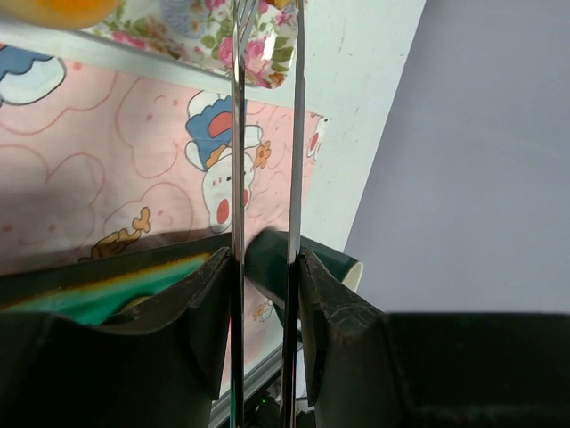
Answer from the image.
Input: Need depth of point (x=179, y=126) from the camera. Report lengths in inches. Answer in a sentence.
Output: From the viewpoint of this photo, point (x=179, y=126) is 9.3 in away.
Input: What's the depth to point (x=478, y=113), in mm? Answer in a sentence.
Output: Point (x=478, y=113) sits 620 mm from the camera.
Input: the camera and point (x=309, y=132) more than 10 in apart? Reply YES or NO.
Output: YES
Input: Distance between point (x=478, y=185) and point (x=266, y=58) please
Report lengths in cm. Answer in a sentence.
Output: Taking depth into account, point (x=478, y=185) and point (x=266, y=58) are 52.4 cm apart.
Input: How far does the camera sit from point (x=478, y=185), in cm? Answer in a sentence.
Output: Point (x=478, y=185) sits 64.0 cm from the camera.
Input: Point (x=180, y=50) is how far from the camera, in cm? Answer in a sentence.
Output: Point (x=180, y=50) sits 20.4 cm from the camera.
